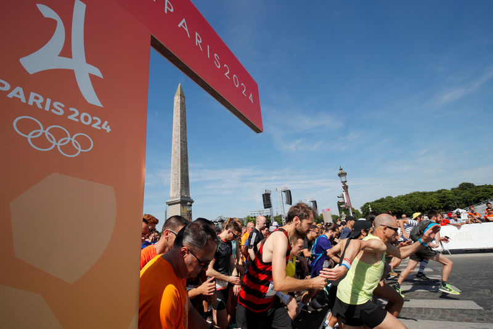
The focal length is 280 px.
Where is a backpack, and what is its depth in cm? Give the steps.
Pixel: (313, 249)
Edge pixels: (312, 265), (322, 234)
Size in the image = sqrt((322 - 312)^2 + (265 - 234)^2) = 33 px
Actual size ≈ 49.8 cm
Depth = focal length * actual size / size in the image = 280 * 49.8 / 33 = 422.5 cm
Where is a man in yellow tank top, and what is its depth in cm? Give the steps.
Pixel: (371, 275)
Edge pixels: (351, 326), (395, 221)
Size in the image = sqrt((395 - 351)^2 + (326 - 221)^2) = 114 px
Actual size ≈ 97.9 cm
Depth = focal length * actual size / size in the image = 280 * 97.9 / 114 = 240.5 cm
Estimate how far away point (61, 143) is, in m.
1.192
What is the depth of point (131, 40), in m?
1.433
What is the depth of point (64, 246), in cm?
115.4
